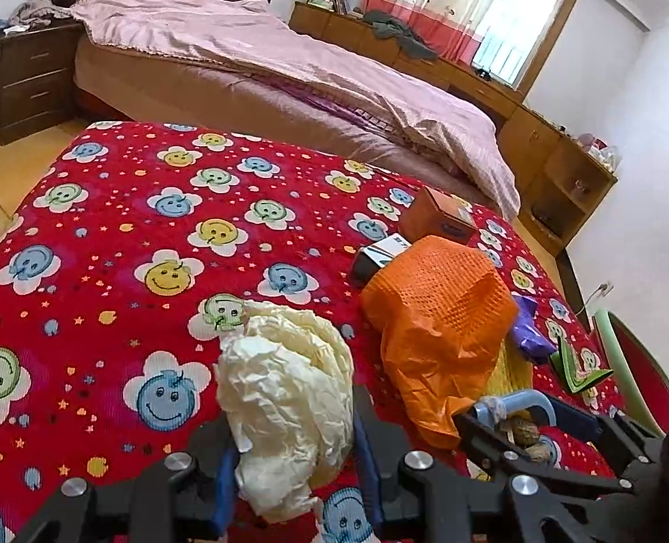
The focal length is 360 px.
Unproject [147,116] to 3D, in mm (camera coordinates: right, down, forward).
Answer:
(-679, -601, 1116)

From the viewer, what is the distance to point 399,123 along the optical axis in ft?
3.007

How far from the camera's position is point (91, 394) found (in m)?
0.121

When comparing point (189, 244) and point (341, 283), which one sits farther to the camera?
point (341, 283)

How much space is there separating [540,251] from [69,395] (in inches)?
106.99

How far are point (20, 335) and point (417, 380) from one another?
20.4 centimetres

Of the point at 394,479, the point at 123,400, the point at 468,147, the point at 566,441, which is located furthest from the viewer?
the point at 468,147

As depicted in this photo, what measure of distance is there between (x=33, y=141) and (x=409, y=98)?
162.6 centimetres

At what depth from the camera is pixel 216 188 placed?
268mm

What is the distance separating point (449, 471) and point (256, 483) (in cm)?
4.6

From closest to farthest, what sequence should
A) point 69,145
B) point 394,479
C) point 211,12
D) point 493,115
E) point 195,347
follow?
point 394,479
point 195,347
point 69,145
point 211,12
point 493,115

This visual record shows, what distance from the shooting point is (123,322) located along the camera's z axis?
0.152 metres

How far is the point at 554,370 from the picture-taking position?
0.268 m

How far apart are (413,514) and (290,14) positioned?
3871mm

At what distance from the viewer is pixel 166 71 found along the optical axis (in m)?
0.999

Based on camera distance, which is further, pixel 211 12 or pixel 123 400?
pixel 211 12

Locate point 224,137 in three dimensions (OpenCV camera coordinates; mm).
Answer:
(-111, -141, 339)

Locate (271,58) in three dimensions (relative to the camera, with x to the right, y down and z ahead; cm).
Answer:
(-19.2, -71.6, 102.8)

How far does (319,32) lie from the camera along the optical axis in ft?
9.603

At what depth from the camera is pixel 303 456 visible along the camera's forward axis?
7.9cm

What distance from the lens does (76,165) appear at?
0.226 meters

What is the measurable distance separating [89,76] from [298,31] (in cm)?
251.6

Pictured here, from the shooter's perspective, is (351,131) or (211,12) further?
(211,12)
